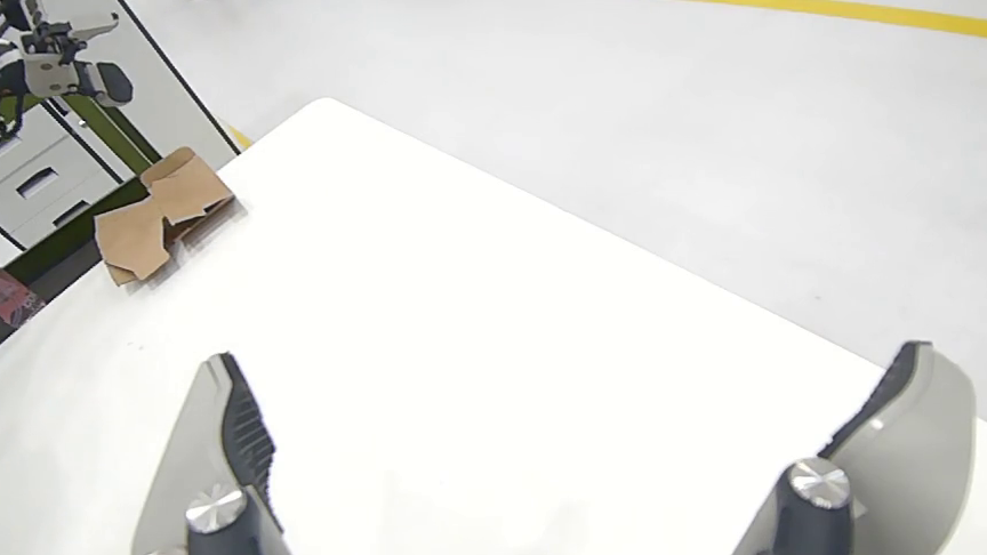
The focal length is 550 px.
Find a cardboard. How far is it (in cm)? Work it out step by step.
Position in the image: (134, 235)
Endpoints: (106, 264), (208, 166)
Span in the image = √((208 - 106)² + (264 - 166)²) = 141 px
Physical span ≈ 15.2 cm
Distance = focal length × physical span / span in the image = 550 × 15.2 / 141 = 59.3 cm
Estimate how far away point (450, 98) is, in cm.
191.1
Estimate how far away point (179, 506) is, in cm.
8.3
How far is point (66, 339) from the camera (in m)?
0.54
